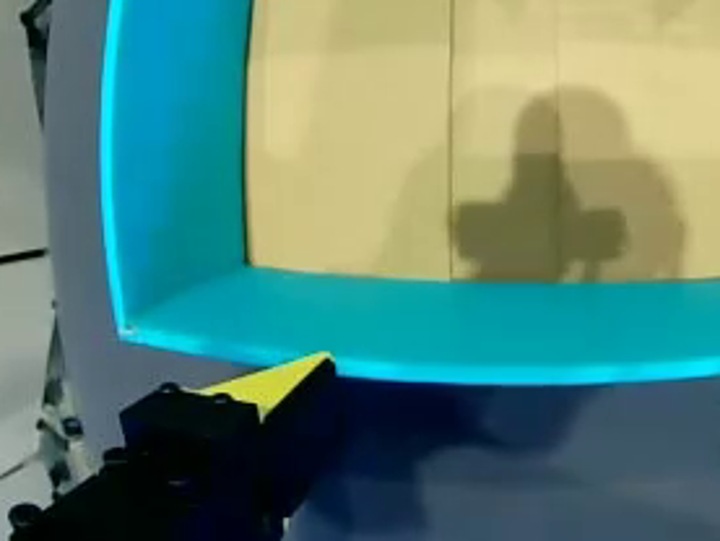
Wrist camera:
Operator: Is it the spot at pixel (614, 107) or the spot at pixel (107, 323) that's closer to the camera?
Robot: The spot at pixel (614, 107)
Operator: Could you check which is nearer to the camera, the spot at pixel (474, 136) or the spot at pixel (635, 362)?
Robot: The spot at pixel (635, 362)
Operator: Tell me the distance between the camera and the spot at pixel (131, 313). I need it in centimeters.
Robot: About 27.0 centimeters
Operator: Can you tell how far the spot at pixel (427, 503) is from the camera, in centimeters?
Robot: About 39.5 centimeters
